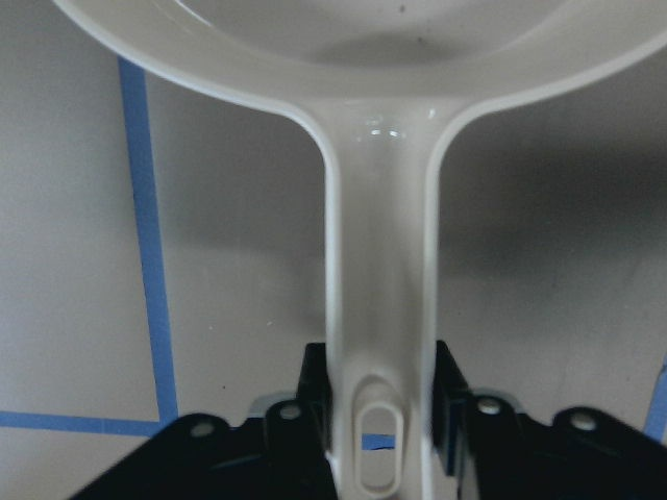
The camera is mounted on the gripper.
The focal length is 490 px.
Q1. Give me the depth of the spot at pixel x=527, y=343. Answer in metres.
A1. approximately 0.222 metres

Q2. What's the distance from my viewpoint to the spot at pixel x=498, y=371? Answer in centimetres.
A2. approximately 22.8 centimetres

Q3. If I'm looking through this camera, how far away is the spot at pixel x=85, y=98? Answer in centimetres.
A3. approximately 19.1 centimetres

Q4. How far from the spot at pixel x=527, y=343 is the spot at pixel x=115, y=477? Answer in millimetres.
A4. approximately 184 millimetres

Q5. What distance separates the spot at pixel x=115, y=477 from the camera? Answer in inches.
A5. approximately 3.5 inches

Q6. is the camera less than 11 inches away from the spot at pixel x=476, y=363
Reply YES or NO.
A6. YES

